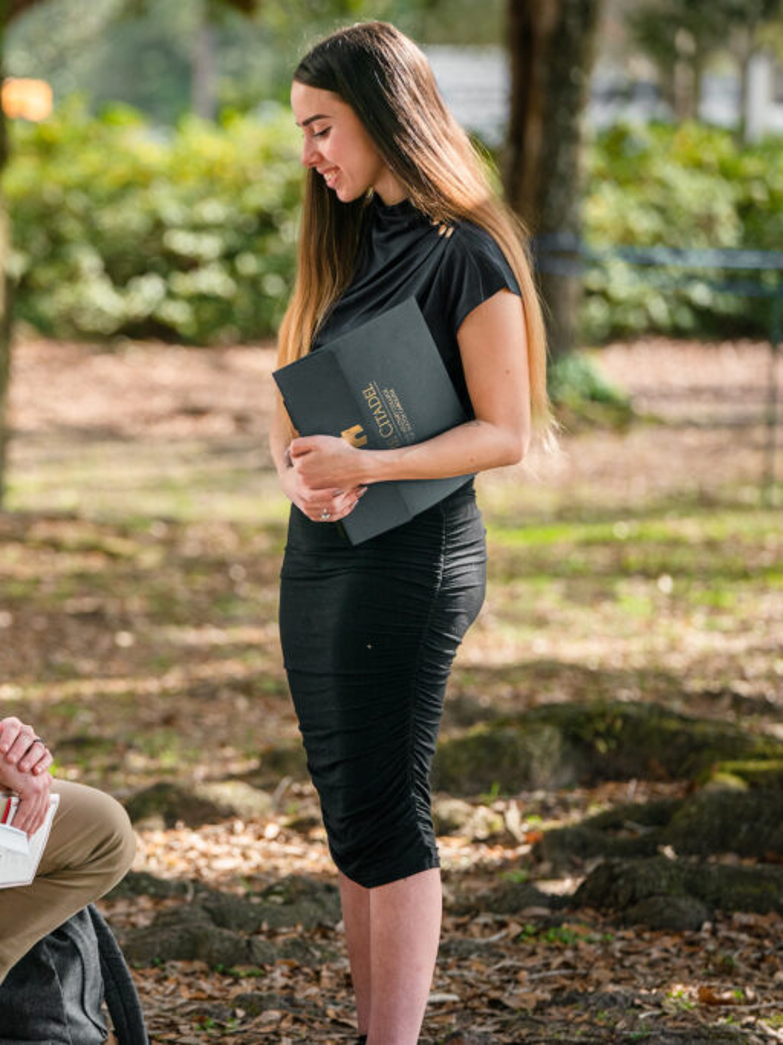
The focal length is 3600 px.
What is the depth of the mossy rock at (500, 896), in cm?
965.9
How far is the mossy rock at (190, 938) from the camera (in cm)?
900.4
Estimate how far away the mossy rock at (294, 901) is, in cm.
964.4
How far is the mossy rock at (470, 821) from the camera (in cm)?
1094.7
